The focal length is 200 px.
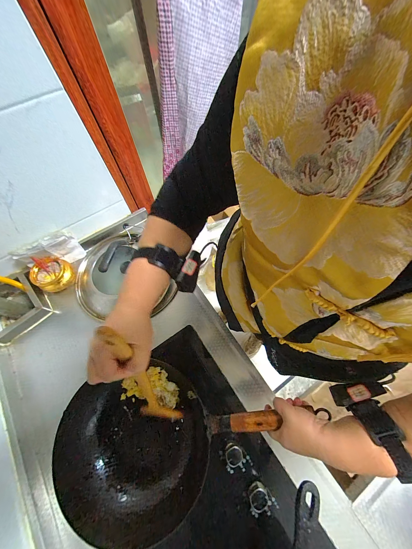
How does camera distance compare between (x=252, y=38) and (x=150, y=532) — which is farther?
(x=150, y=532)

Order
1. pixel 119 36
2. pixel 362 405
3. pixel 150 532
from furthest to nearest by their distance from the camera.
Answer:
pixel 119 36, pixel 150 532, pixel 362 405

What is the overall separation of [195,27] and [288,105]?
0.64 metres

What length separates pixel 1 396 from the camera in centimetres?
51.4

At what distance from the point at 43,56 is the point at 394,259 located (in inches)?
23.00

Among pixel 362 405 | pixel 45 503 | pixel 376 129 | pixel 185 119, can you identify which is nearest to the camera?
pixel 376 129

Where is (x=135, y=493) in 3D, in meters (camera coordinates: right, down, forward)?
(-0.142, 0.442, 0.399)

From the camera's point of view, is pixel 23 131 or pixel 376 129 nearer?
pixel 376 129

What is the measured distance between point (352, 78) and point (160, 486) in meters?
0.64

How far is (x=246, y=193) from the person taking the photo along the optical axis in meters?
0.17

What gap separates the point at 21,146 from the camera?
1.363 ft

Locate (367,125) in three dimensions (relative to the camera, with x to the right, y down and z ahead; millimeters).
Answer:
(96, -89, 117)

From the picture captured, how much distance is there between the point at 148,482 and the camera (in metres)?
0.41

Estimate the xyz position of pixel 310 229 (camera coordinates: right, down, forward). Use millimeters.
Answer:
(87, -38, 164)

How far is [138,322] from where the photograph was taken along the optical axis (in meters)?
0.28

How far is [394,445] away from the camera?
24.9cm

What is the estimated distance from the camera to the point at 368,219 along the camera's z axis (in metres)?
0.14

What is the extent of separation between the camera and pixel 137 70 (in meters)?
1.64

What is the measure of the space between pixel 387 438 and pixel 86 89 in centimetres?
93.5

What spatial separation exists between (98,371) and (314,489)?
1.463 ft

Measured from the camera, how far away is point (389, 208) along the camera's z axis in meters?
0.13

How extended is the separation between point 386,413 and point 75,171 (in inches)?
31.11

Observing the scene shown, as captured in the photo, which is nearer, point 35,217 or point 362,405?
point 362,405
